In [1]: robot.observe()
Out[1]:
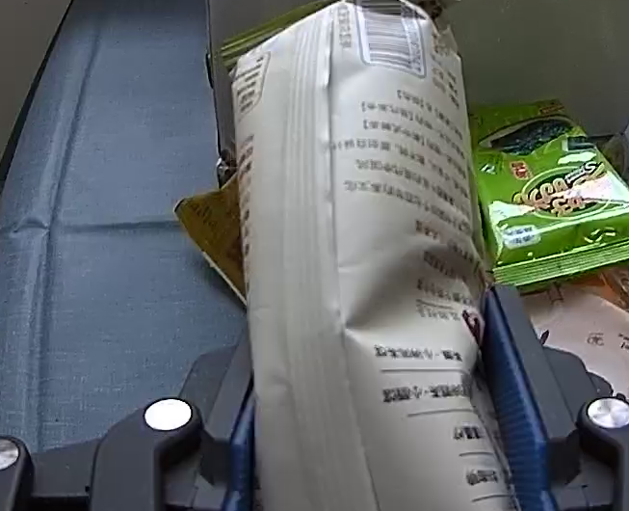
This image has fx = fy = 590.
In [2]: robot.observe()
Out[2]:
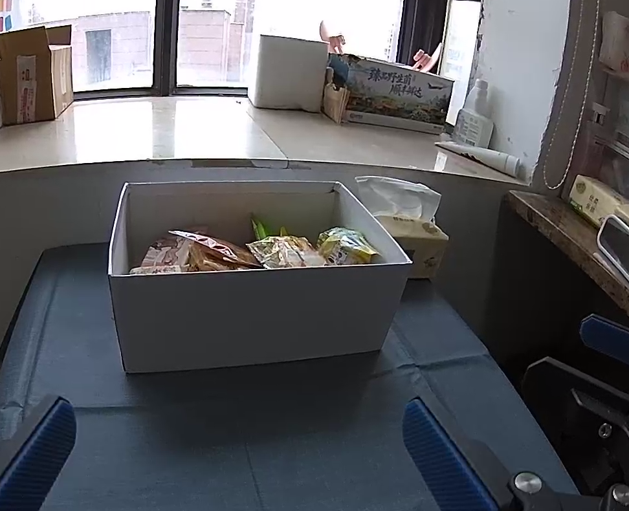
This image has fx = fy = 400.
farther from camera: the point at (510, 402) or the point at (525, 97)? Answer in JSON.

{"answer": "point at (525, 97)"}

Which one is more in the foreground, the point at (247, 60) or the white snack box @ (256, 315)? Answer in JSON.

{"answer": "white snack box @ (256, 315)"}

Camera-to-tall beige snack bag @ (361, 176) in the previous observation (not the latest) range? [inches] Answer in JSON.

{"answer_in": 4.1}

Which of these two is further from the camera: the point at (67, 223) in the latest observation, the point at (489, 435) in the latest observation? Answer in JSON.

{"answer": "point at (67, 223) in the latest observation"}

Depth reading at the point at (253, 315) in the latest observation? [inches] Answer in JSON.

{"answer_in": 14.1}

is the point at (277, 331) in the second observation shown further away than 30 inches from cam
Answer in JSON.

{"answer": false}

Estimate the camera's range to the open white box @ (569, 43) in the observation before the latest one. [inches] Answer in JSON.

{"answer_in": 12.3}

